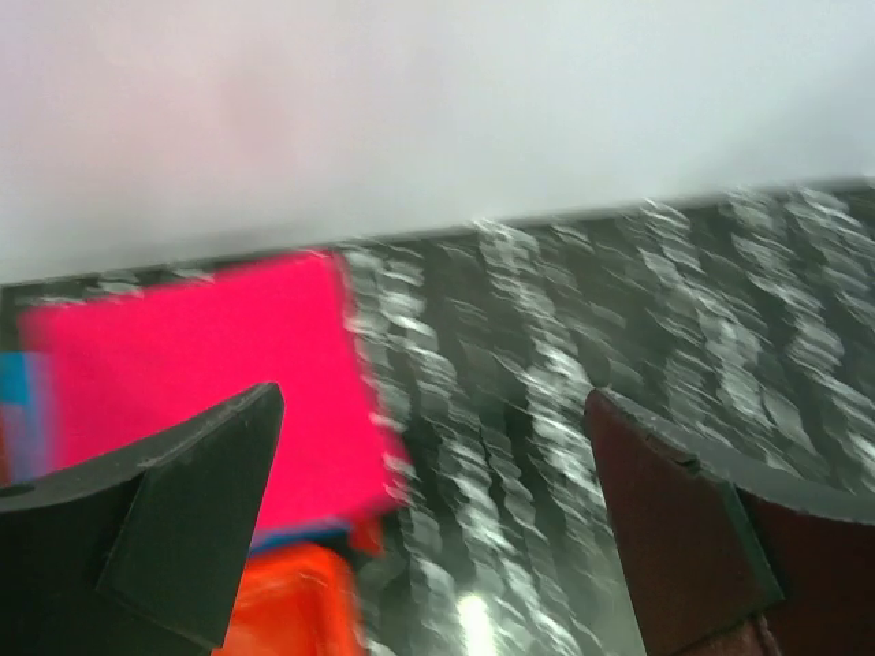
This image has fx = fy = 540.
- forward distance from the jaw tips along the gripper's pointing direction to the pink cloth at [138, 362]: 0.161 m
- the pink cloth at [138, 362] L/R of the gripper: left
